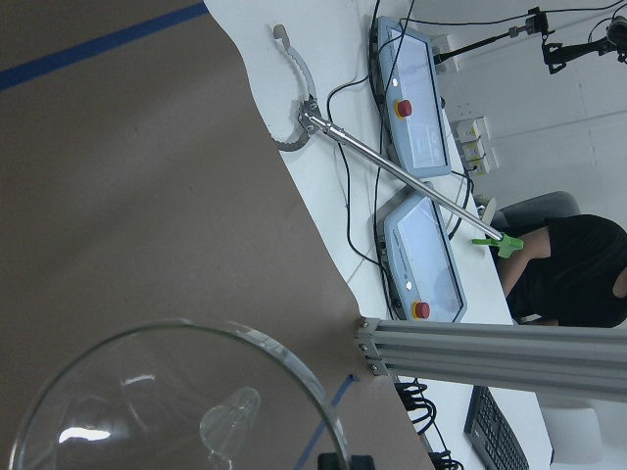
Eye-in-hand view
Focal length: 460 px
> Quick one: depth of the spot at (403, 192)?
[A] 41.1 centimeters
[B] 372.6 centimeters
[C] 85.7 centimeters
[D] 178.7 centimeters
[C]
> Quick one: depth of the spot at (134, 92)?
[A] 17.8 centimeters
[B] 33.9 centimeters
[B]
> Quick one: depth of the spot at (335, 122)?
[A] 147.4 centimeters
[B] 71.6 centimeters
[B]
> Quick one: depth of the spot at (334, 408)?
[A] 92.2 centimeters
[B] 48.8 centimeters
[B]
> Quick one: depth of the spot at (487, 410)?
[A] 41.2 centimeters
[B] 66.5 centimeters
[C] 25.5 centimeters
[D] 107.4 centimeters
[D]
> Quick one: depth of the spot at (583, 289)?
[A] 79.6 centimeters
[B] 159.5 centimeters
[B]
